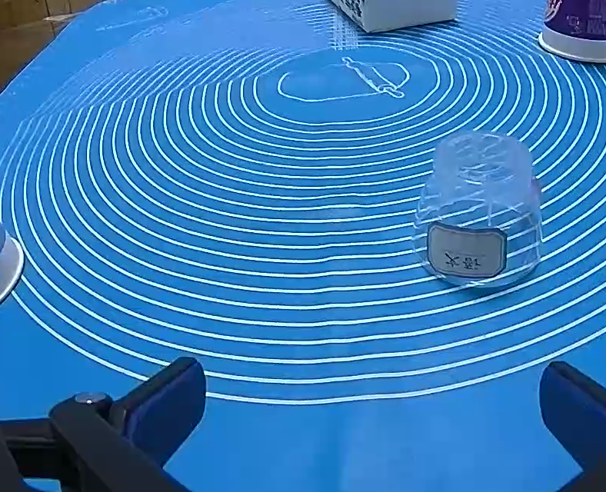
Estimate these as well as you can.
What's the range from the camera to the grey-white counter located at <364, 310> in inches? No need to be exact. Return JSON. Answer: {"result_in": null}
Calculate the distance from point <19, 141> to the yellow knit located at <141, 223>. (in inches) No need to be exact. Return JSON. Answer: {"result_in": null}
Can you see a blue mat? Return JSON. Answer: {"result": true}
